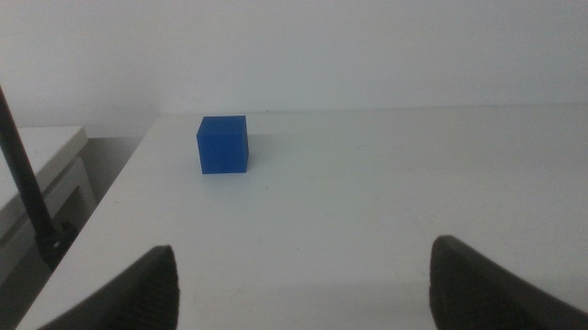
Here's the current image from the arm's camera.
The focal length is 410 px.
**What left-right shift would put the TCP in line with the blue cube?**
83 mm left.

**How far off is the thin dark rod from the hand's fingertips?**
444 mm.

